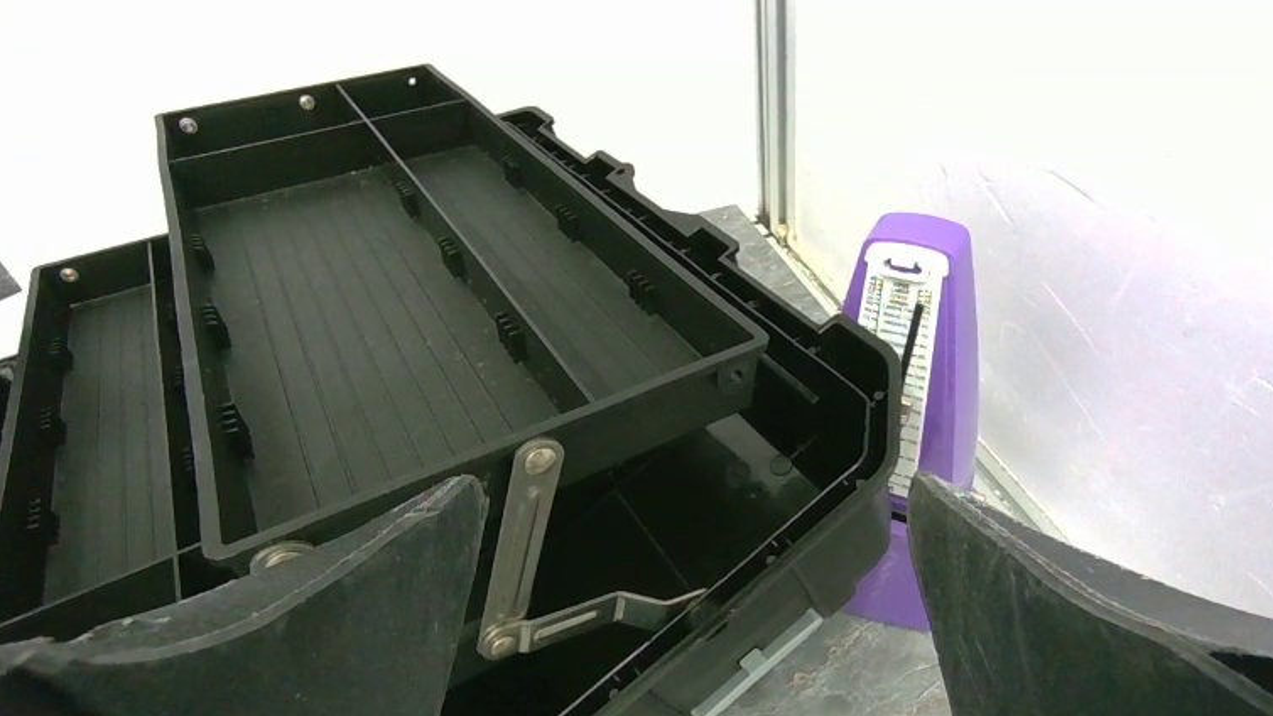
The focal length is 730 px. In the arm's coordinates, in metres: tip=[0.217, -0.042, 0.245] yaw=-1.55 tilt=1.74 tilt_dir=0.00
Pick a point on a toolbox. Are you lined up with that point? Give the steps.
Toolbox: at (451, 311)
Spot straight below the gripper: (711, 608)
Offset right in the picture ≈ -0.099 m
Offset up in the picture ≈ 0.137 m
Picture right, in the arm's axes = (cos(yaw), sin(yaw)) = (cos(-1.55), sin(-1.55)) = (0.021, -1.000)
Picture up, in the arm's axes = (-sin(yaw), cos(yaw)) = (1.000, 0.021)
Move = offset right * picture right + offset up * picture up = -0.099 * (0.021, -1.000) + 0.137 * (1.000, 0.021) = (0.135, 0.102) m
Goal = tip + move = (0.217, -0.042) + (0.135, 0.102) = (0.352, 0.060) m
Length of the move = sqrt(0.135^2 + 0.102^2) = 0.169 m
Lined up (within 0.02 m)? 0.169 >= 0.02, so no
